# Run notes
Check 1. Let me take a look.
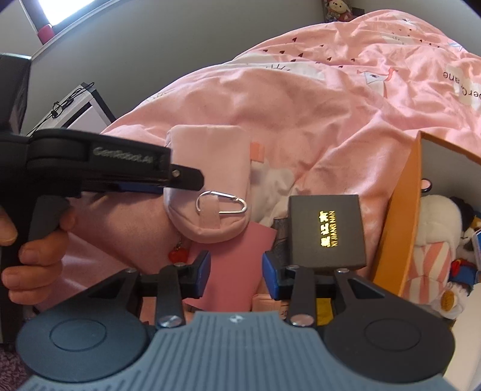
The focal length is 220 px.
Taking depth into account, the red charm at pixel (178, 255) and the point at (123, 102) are 1287 millimeters apart.
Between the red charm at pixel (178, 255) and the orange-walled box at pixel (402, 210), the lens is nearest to the orange-walled box.
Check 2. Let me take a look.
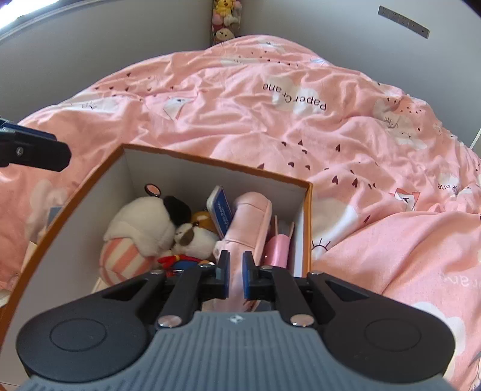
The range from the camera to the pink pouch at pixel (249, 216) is 213 millimeters.
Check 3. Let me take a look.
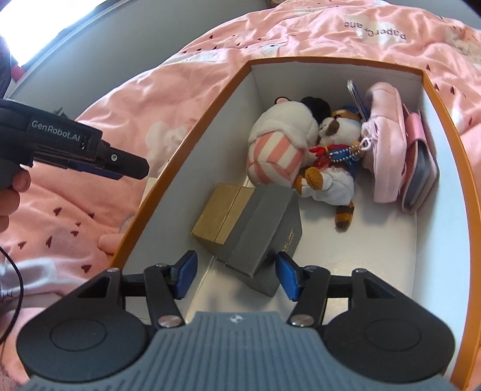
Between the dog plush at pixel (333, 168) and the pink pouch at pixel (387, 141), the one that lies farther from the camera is the dog plush.
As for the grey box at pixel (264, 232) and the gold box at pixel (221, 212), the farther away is the gold box.
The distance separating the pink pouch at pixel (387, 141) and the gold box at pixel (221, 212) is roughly 165 millimeters.
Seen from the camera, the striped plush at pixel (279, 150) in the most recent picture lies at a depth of 211 millimeters.
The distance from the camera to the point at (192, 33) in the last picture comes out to 1339 millimeters.
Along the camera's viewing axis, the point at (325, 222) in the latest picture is 224 millimeters out.
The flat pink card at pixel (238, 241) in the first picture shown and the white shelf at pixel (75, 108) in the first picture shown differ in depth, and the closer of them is the flat pink card.
